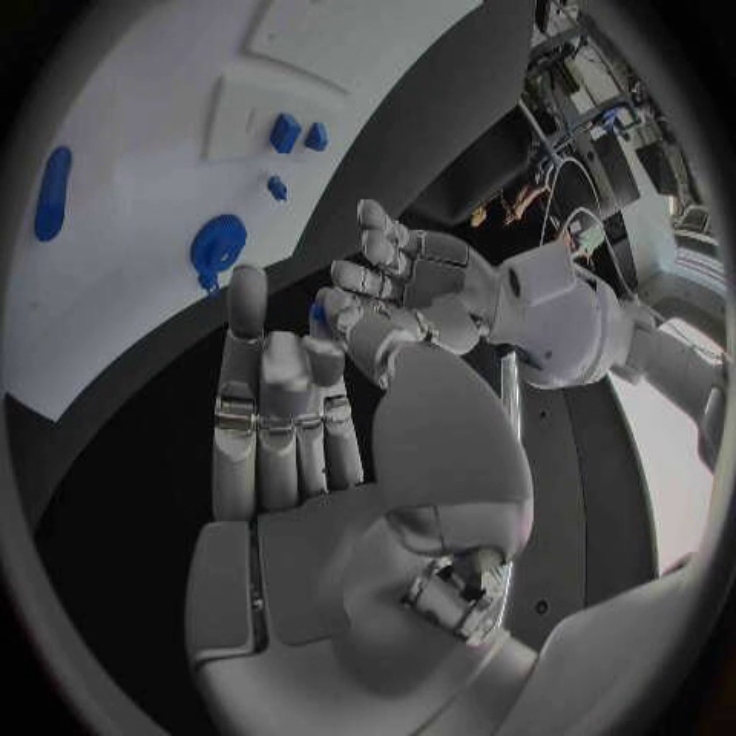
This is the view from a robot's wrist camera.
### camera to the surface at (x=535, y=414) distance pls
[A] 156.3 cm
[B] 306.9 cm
A

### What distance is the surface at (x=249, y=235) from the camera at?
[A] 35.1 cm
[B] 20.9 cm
B

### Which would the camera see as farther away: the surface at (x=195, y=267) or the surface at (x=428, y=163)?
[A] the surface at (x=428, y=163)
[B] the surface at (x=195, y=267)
A

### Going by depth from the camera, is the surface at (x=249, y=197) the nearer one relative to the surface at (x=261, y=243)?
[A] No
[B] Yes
B

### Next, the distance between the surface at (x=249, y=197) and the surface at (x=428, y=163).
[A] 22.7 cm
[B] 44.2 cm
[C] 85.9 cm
B

